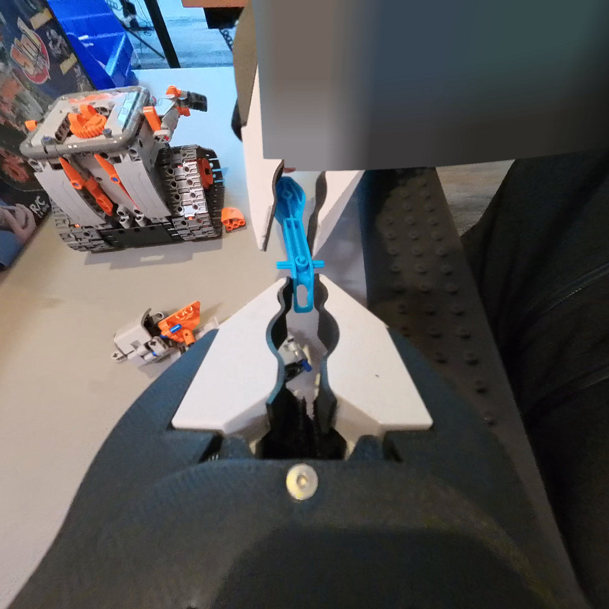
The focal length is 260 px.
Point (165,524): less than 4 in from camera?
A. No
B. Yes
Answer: B.
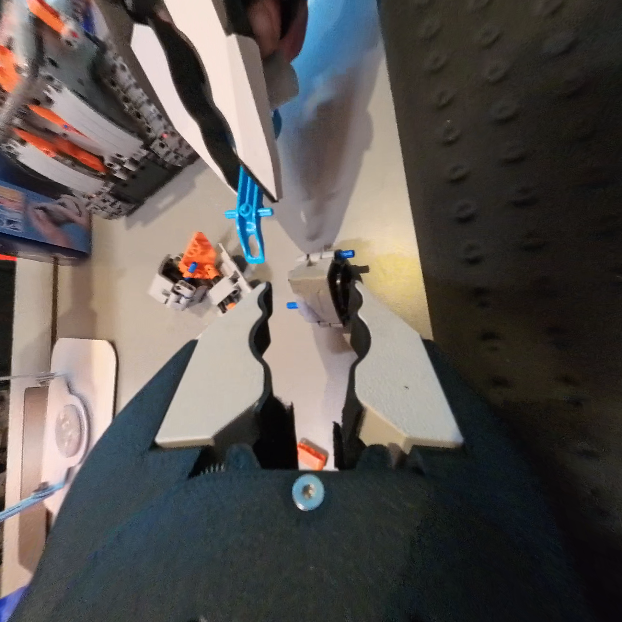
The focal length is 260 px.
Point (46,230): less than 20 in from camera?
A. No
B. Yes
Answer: B.
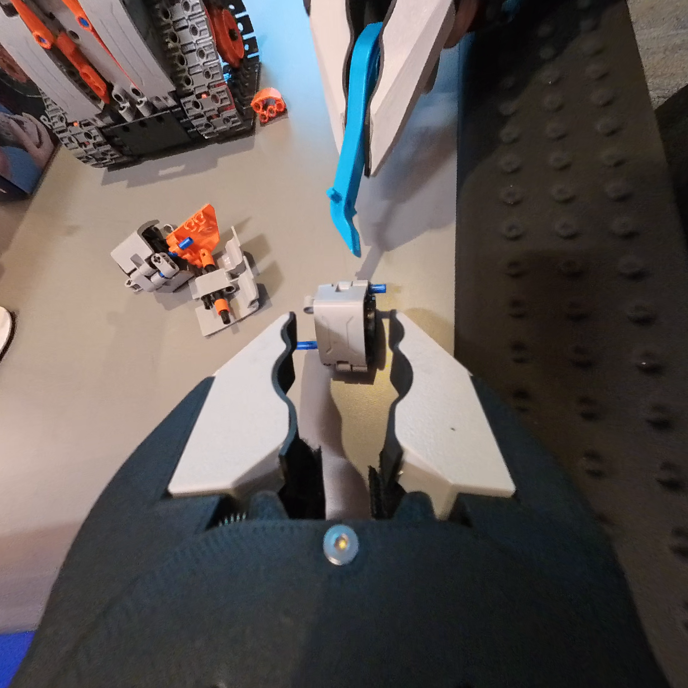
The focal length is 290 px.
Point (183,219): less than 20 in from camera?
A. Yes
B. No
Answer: A.
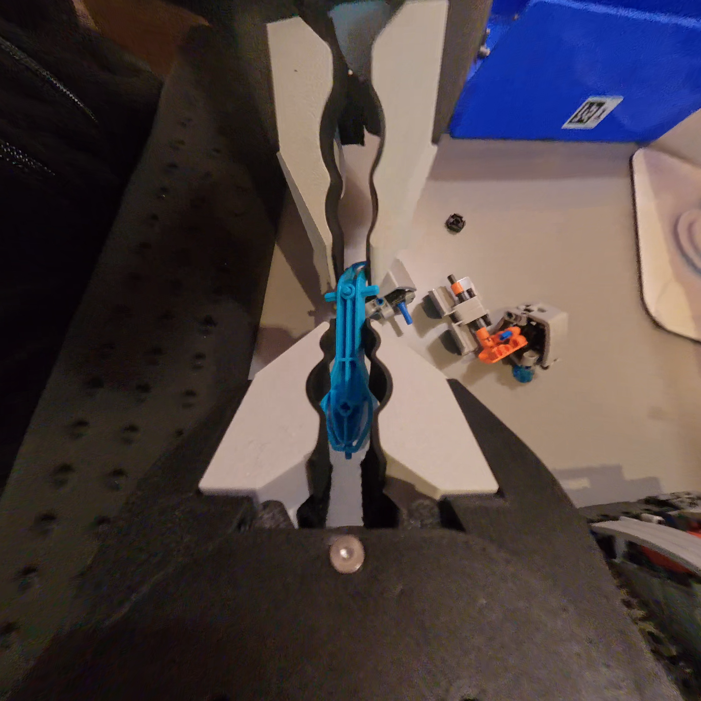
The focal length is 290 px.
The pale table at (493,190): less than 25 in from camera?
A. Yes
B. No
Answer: A.
